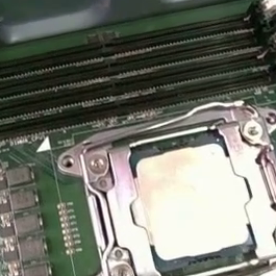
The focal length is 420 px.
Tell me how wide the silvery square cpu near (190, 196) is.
1.9 inches wide.
